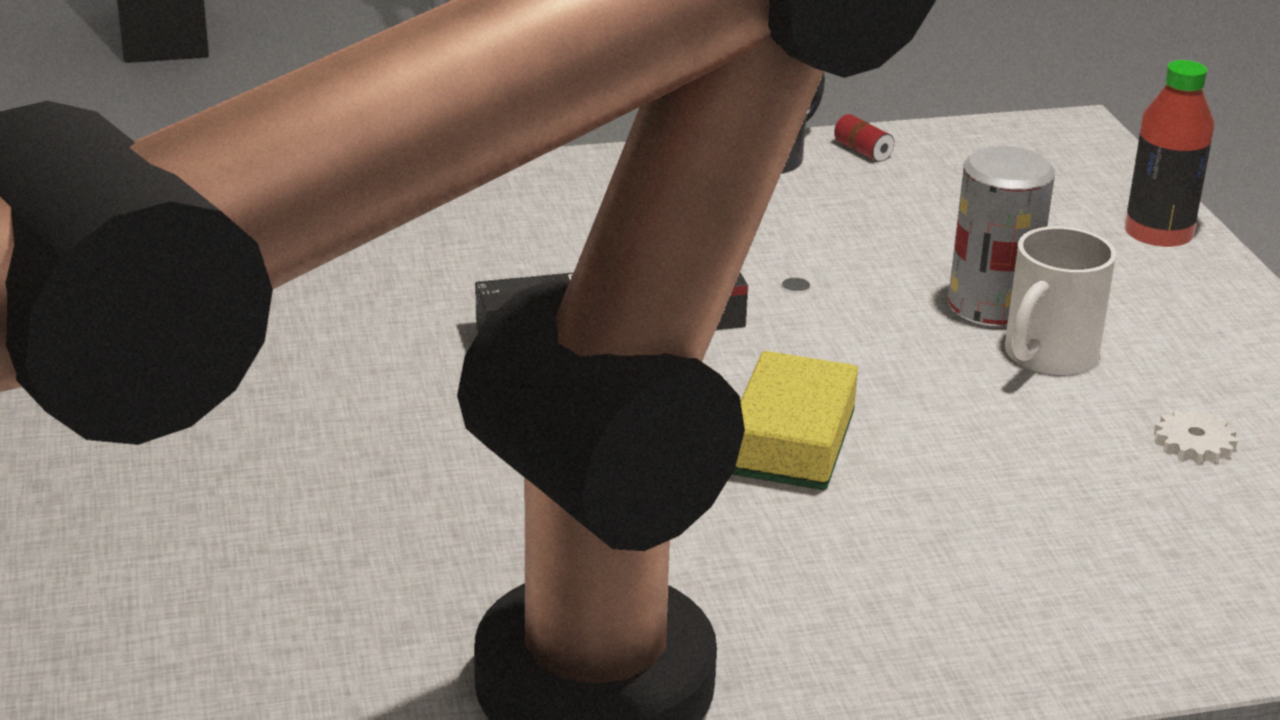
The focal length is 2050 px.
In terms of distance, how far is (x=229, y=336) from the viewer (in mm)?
826

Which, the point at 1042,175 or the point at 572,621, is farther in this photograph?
the point at 1042,175

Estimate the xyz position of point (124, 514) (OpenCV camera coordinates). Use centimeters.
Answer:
(-32.7, 9.8, 130.4)

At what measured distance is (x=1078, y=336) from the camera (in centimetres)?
146.2

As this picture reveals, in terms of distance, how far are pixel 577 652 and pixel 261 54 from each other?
8.844 feet

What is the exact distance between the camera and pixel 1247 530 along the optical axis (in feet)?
4.327

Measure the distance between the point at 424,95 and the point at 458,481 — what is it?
0.510 meters

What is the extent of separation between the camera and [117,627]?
1.207 m

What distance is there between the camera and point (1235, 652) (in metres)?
1.213

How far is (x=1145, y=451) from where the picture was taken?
54.91 inches

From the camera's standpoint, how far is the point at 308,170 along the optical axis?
0.845m

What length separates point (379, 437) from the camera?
138.7 cm

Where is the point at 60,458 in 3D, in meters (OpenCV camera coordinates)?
(-0.383, 0.065, 1.356)

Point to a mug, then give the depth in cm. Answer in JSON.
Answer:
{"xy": [1059, 300], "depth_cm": 144.7}

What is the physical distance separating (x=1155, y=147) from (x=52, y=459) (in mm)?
866

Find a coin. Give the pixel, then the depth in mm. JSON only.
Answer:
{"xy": [796, 285], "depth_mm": 1577}

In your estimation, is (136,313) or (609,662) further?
(609,662)

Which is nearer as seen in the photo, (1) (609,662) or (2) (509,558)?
(1) (609,662)

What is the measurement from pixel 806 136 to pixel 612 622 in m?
0.804
